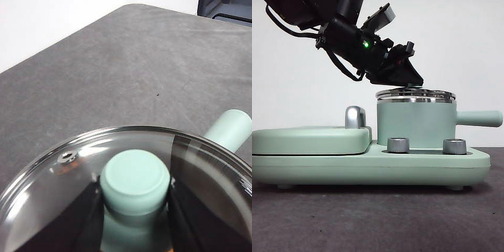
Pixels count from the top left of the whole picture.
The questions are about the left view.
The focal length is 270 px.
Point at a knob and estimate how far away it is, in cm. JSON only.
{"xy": [136, 182], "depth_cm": 11.1}
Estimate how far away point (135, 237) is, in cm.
11.6
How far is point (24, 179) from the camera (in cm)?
16.3
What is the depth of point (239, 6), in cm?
294.3
